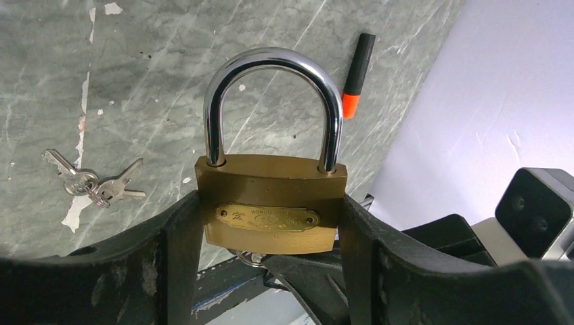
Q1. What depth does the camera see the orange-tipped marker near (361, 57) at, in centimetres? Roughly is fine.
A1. ~35 cm

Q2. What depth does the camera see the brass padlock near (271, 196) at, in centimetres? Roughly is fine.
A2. ~13 cm

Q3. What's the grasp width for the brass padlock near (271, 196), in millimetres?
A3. ~55 mm

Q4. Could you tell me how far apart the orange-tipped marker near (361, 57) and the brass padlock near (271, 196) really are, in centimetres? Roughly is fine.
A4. ~28 cm

